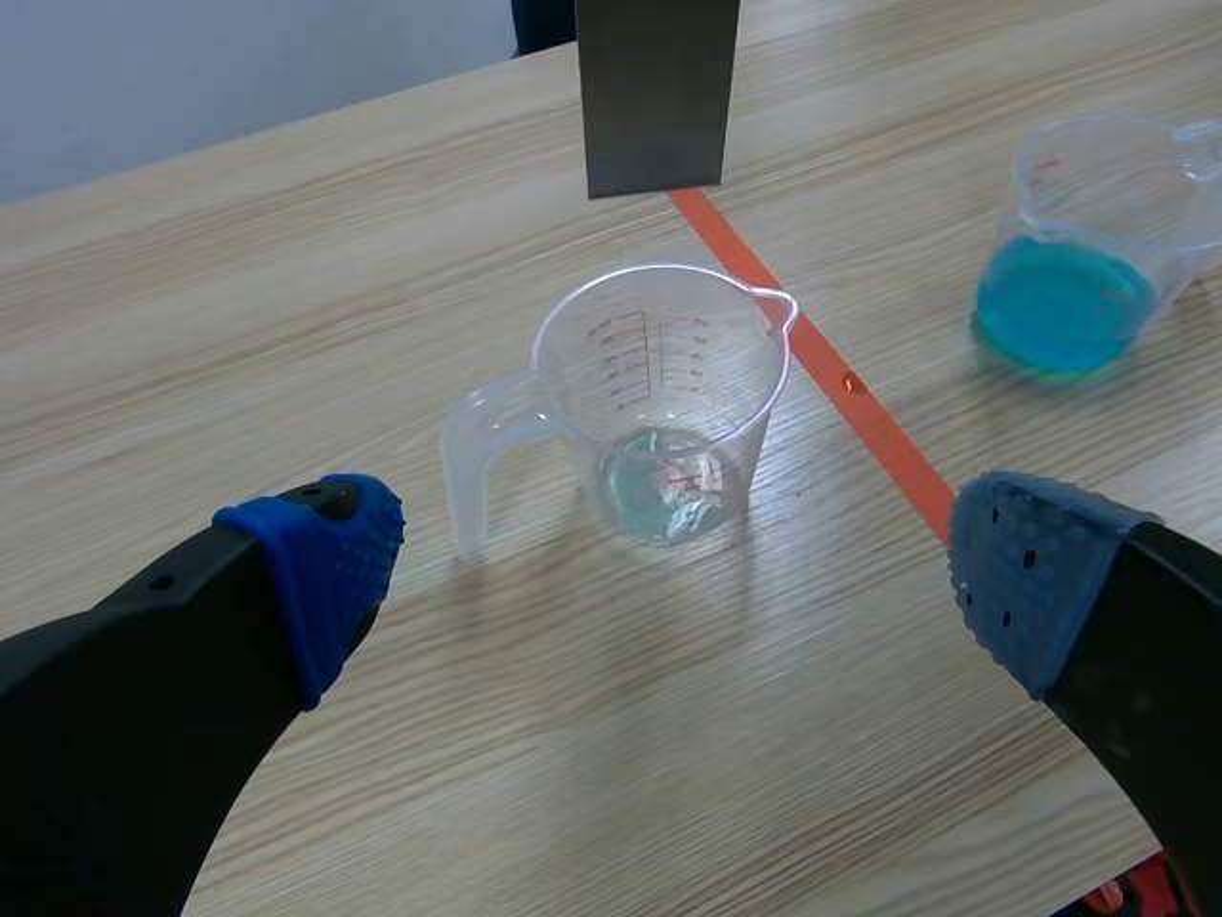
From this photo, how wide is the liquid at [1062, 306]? ~7.1 cm
